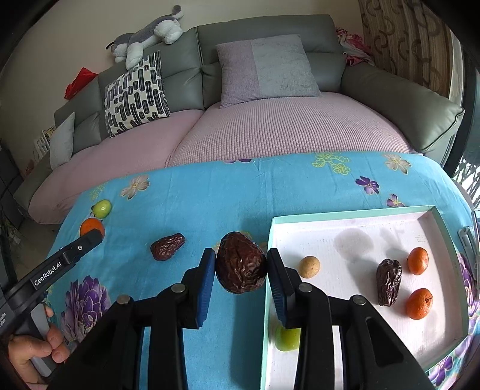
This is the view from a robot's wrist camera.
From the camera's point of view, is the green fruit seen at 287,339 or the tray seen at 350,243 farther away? tray
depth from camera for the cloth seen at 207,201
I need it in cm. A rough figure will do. 31
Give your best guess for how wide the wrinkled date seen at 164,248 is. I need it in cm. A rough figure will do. 3
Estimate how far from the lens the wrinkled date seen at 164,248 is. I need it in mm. 240
